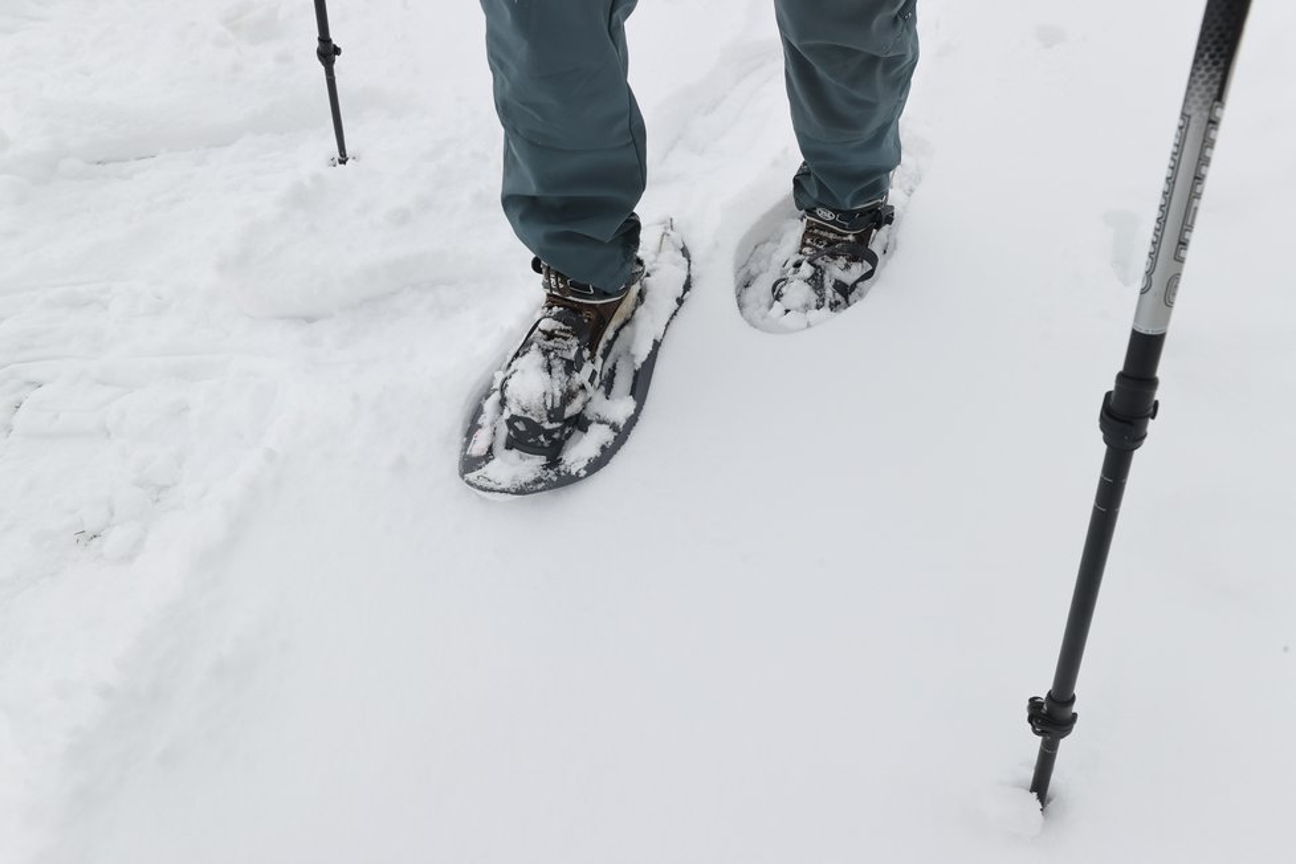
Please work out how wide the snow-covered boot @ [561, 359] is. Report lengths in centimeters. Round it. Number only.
9
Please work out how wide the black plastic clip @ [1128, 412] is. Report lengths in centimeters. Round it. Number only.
4
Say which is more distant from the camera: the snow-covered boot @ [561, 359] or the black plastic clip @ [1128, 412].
snow-covered boot
